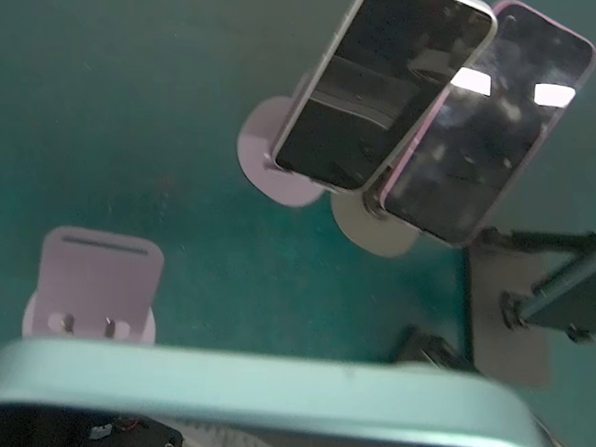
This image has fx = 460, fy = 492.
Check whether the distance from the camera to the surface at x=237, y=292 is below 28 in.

Yes.

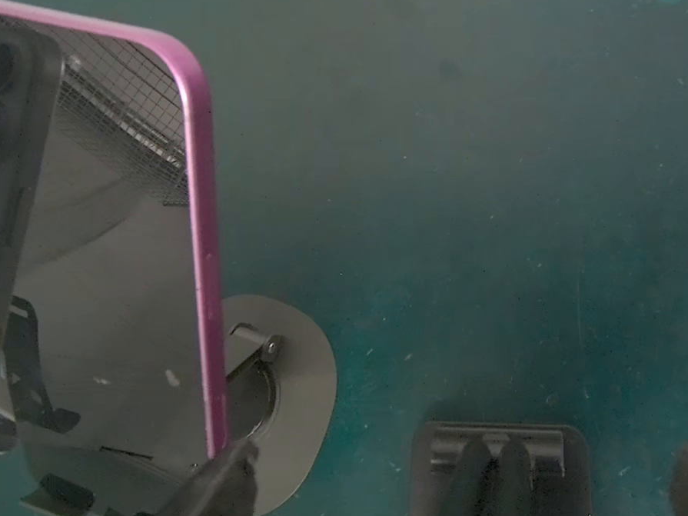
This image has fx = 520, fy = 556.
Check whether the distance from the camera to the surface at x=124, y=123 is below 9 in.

Yes.

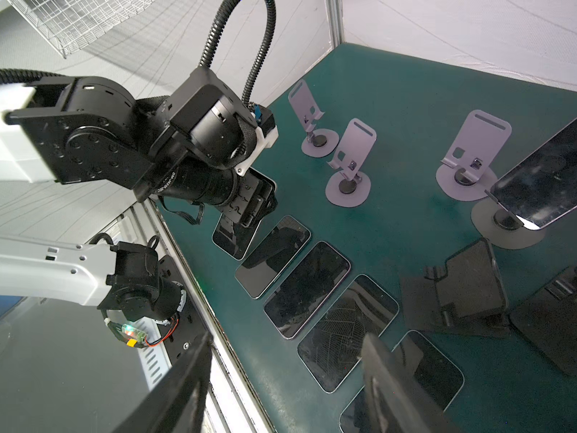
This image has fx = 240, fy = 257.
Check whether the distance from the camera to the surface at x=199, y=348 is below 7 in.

Yes.

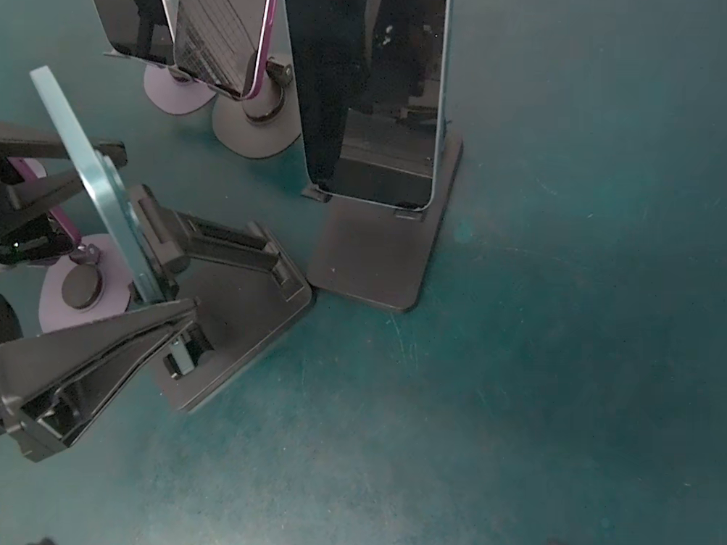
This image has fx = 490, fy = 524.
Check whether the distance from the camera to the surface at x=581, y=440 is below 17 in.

Yes.

